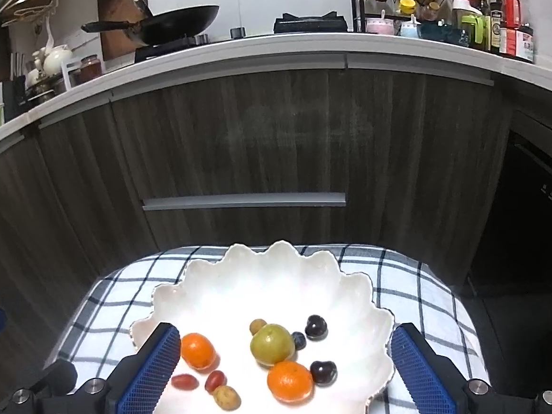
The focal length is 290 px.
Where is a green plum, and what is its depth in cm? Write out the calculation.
Position in the image: (271, 345)
Opposite edges: (250, 351), (292, 337)
Size in pixels = sqrt((292 - 250)^2 + (351 - 337)^2) = 44 px
True size ≈ 4.7 cm
Depth = focal length * true size / size in pixels = 290 * 4.7 / 44 = 31.0 cm
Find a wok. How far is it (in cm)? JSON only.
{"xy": [182, 21], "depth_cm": 63.0}
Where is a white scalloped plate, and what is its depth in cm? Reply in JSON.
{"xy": [234, 276], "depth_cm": 38.7}
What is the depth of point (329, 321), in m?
0.345
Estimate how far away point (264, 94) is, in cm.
57.5
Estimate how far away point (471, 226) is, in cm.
71.2
